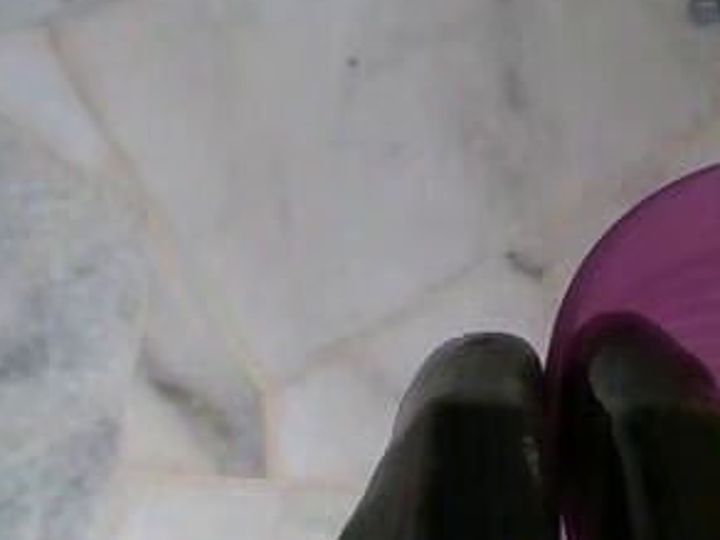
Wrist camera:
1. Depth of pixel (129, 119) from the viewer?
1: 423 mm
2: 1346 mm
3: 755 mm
3
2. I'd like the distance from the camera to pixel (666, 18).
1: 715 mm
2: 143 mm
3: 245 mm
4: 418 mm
1
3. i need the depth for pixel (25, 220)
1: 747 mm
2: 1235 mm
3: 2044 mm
1
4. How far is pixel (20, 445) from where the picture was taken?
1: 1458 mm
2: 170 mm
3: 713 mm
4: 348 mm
3
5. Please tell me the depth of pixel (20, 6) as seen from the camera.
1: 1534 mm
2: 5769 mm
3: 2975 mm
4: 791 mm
4
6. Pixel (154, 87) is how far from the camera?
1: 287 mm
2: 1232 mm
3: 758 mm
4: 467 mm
3
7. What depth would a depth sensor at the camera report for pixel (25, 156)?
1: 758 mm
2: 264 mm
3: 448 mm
1
